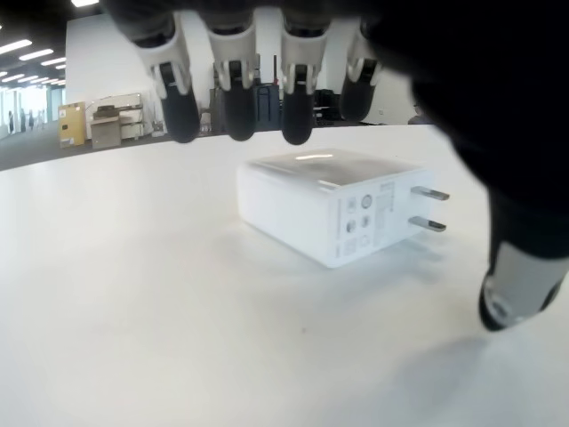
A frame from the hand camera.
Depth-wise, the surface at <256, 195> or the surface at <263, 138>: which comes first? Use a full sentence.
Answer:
Of the surface at <256, 195> and the surface at <263, 138>, the one in front from the camera's view is the surface at <256, 195>.
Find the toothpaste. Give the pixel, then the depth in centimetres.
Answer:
I can't tell, because I don't see any toothpaste.
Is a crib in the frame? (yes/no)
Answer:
No
